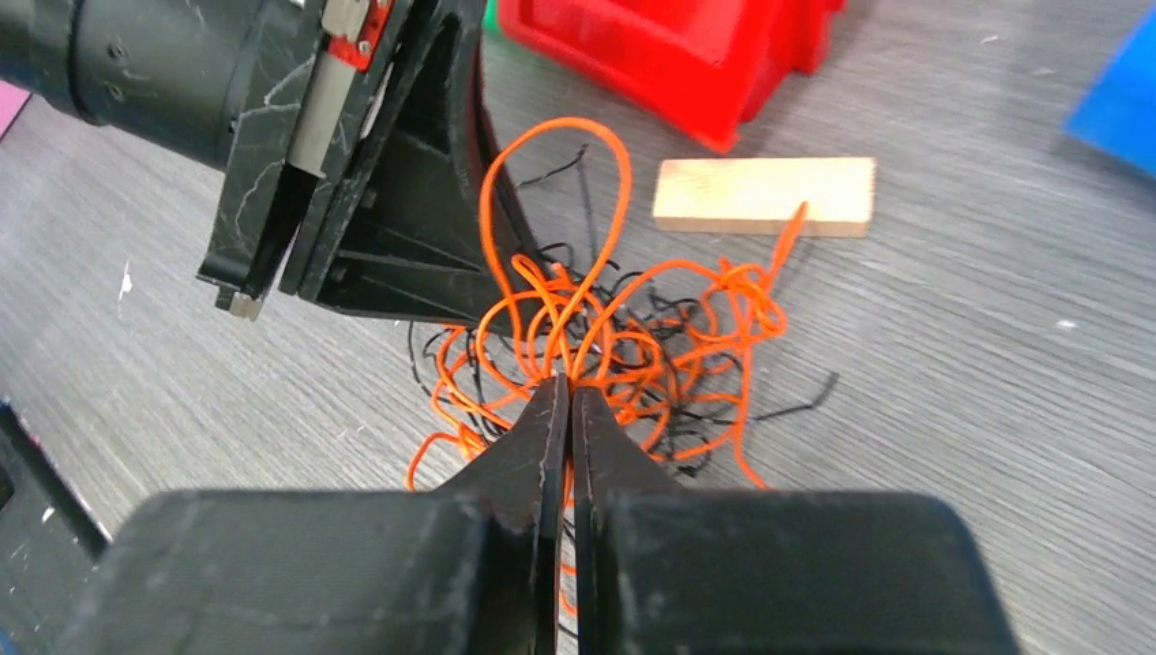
Prompt: Is the small wood block at (764, 195) narrow enough to fit between fingers that open to 1.6 centimetres?
Response: No

Prompt: Assuming the small wood block at (764, 195) stays put, should the red box at (683, 41) be carried down or up in the picture to reach it?
Response: down

Prompt: Does the small wood block at (764, 195) need to be pushed right or left to be horizontally centred in the photo?
Response: left

